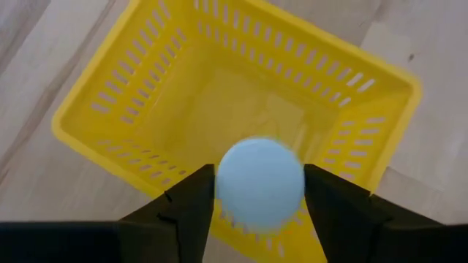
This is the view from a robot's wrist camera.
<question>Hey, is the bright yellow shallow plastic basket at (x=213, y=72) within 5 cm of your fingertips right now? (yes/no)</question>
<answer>No</answer>
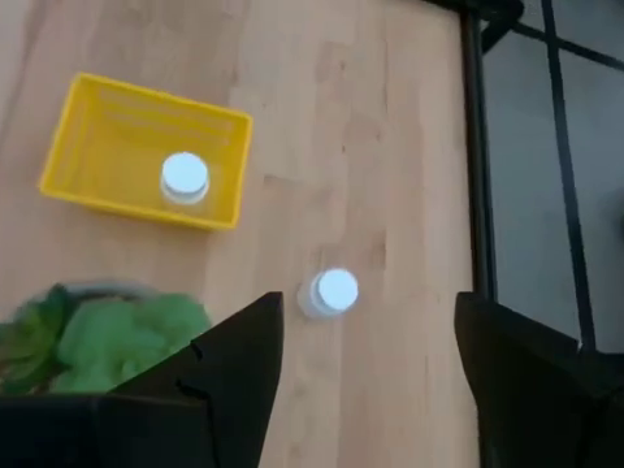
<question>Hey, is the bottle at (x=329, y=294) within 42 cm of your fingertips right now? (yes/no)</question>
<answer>Yes</answer>
